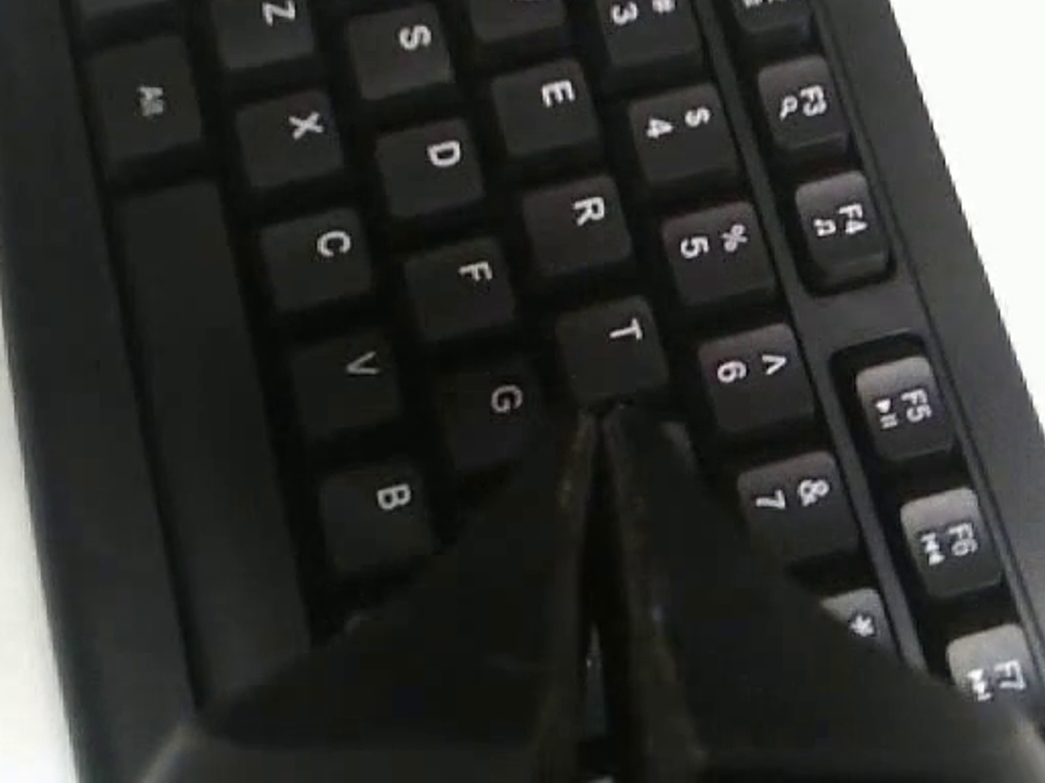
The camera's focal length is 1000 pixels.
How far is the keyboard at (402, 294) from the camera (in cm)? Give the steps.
Physical size ~ 14.7 cm
Endpoints: (3, 294), (989, 294)
Apparent size = 989 - 3 = 986 px
Depth = focal length * physical size / apparent size = 1000 * 14.7 / 986 = 14.9 cm
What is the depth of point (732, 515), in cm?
14.1
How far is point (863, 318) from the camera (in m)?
0.148
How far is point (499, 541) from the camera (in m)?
0.083
